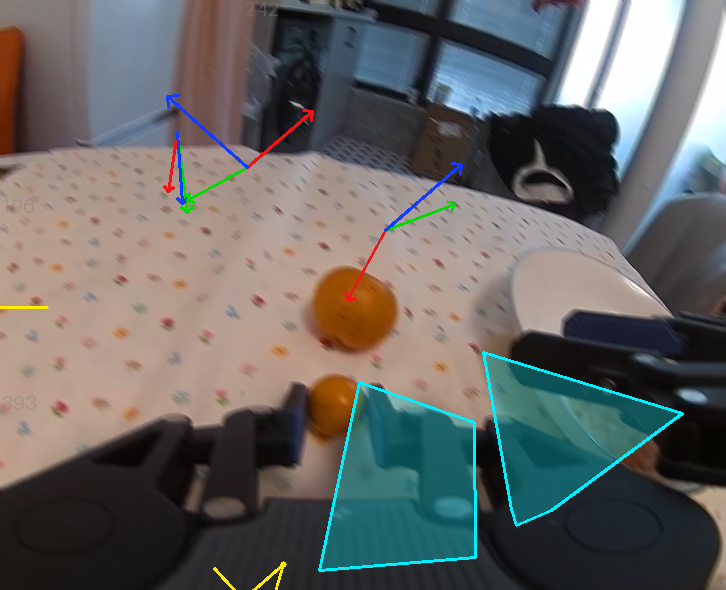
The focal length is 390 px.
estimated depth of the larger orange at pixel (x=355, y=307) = 0.19 m
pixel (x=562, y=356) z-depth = 0.11 m
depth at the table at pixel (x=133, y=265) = 0.21 m
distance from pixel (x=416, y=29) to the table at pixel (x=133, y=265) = 2.70 m
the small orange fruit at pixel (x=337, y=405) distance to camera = 0.14 m
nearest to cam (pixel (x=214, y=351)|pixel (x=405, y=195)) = Pixel (x=214, y=351)
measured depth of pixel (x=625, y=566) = 0.04 m
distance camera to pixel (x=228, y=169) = 0.33 m
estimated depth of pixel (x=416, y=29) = 2.18 m
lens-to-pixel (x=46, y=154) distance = 0.29 m
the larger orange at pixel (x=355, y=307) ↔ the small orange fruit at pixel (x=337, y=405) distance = 0.06 m
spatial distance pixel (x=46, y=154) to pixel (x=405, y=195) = 0.38 m
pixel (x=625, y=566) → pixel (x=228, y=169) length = 0.37 m
